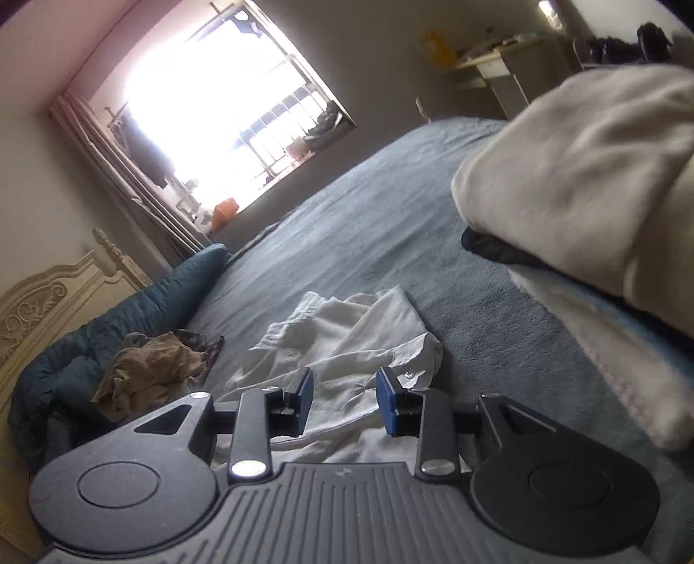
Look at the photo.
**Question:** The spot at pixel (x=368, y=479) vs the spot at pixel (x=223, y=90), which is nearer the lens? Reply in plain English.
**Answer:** The spot at pixel (x=368, y=479), it seems.

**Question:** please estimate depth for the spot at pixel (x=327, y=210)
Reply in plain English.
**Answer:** Around 1162 millimetres.

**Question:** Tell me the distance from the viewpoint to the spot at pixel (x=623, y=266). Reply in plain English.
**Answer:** The camera is 101 millimetres from the spot at pixel (x=623, y=266).

